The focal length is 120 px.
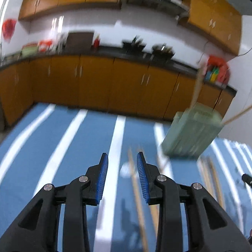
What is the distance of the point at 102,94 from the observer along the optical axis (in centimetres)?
139.5

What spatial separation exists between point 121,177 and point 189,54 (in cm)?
212.5

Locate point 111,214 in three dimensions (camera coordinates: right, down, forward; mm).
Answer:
(-25, 163, 174)

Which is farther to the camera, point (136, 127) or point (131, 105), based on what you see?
point (131, 105)

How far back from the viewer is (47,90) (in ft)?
4.293

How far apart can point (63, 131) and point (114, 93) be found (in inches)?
45.25

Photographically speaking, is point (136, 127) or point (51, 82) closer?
point (136, 127)

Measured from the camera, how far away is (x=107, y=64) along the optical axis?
3.849ft

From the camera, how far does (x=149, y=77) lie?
1275 millimetres

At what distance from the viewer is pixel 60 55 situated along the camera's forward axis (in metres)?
1.046

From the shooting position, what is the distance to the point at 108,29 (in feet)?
4.356

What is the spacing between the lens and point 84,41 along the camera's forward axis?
1377mm

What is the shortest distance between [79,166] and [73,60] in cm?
129.5

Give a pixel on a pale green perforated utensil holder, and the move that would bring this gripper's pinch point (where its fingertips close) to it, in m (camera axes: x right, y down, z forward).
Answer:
(192, 131), offset (0.161, -0.020, 0.121)

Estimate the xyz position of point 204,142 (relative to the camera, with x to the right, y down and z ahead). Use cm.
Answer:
(21.5, 4.5, 27.5)

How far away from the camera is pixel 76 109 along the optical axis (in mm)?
1511

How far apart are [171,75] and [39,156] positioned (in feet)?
4.692

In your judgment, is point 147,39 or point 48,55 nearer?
point 48,55
